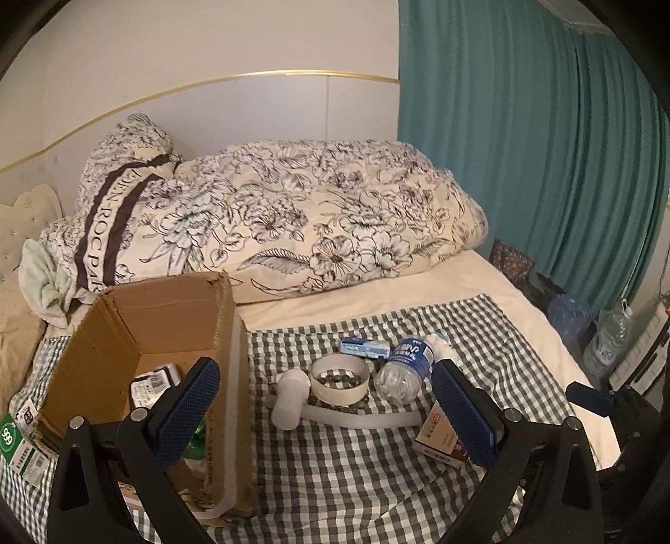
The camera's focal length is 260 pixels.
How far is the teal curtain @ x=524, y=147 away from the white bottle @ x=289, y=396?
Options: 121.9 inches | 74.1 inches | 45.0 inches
74.1 inches
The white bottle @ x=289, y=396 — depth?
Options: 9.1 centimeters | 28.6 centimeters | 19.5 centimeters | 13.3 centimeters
28.6 centimeters
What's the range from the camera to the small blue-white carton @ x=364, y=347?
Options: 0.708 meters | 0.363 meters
0.363 meters
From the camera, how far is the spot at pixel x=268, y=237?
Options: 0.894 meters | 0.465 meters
0.465 meters
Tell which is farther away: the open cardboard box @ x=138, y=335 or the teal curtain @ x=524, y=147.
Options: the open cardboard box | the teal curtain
the teal curtain
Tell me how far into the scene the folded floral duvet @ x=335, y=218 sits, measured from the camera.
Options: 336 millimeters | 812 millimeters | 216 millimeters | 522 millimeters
522 millimeters
